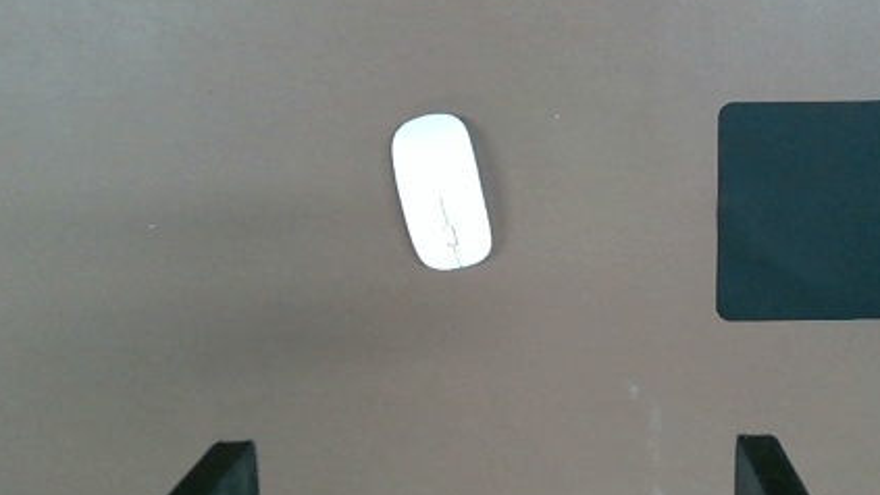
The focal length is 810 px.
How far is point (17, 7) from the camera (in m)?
0.575
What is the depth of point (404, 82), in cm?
58.2
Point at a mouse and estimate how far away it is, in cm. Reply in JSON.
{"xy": [435, 171], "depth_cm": 57.2}
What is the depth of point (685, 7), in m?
0.576
